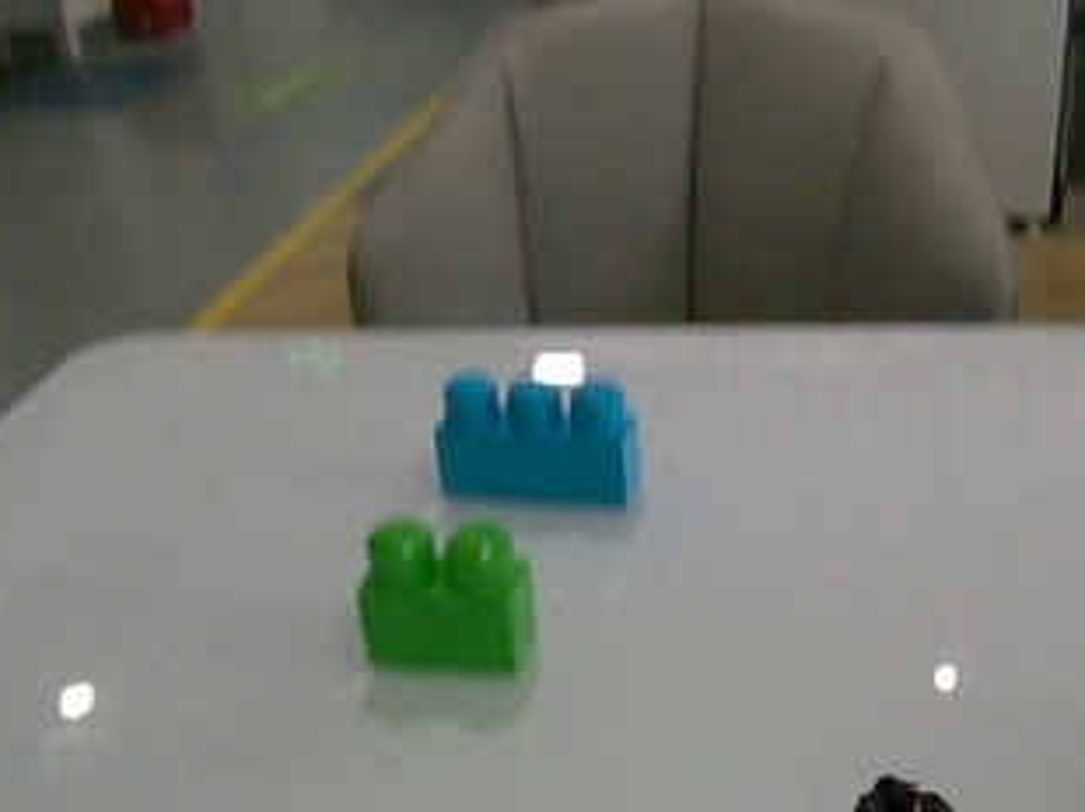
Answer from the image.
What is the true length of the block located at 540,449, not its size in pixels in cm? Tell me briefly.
Tip to tip, the block located at 540,449 measures about 9.7 centimetres.
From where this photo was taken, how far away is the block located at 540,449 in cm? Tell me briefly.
The block located at 540,449 lies at roughly 67.8 centimetres from the camera.
